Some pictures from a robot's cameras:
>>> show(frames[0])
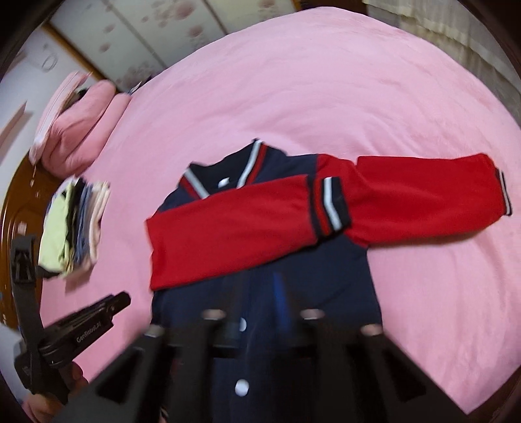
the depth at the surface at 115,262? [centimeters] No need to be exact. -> 39 centimetres
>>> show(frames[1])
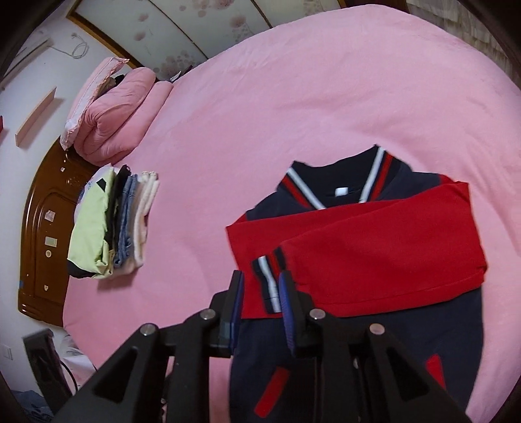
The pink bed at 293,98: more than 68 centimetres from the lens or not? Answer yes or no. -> no
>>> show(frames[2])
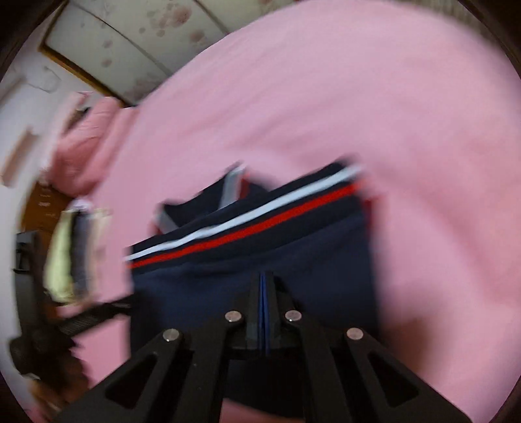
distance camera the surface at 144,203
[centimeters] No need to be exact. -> 33 centimetres
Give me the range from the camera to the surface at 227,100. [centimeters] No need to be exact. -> 31 centimetres
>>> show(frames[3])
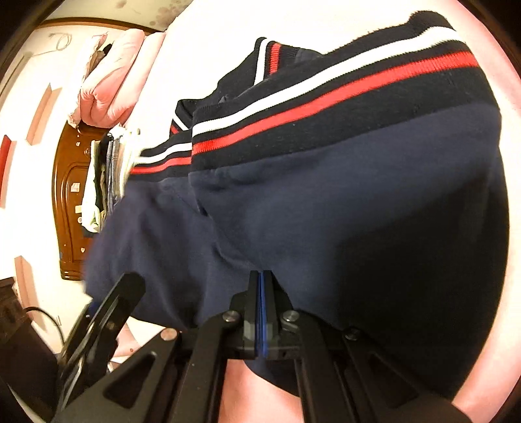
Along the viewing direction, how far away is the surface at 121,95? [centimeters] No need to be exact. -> 77 centimetres
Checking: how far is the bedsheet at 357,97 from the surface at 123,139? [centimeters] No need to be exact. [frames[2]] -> 131 centimetres
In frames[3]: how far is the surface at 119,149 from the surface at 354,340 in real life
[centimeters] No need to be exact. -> 64 centimetres
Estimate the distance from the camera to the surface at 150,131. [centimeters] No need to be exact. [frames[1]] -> 84 centimetres
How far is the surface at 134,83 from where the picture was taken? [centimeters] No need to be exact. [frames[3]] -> 76 centimetres
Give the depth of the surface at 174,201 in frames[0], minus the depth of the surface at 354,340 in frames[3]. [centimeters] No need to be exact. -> 27 centimetres
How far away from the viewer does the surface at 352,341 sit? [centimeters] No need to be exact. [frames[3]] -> 6 centimetres
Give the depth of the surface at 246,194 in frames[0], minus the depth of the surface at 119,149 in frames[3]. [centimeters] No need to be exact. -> -17 centimetres
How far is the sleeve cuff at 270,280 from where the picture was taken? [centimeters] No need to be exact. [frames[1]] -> 22 centimetres
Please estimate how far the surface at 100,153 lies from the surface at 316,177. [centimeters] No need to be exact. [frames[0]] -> 122 centimetres
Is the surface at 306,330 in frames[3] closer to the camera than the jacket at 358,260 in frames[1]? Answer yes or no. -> yes
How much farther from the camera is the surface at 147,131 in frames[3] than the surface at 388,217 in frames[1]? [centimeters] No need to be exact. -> 23 centimetres
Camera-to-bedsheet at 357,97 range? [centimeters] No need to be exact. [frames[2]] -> 17 centimetres
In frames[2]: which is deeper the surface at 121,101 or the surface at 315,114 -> the surface at 121,101
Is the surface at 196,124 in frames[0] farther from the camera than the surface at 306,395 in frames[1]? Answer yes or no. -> yes
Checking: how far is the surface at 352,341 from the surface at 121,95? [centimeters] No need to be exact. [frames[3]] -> 135 centimetres
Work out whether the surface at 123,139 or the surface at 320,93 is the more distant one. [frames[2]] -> the surface at 123,139
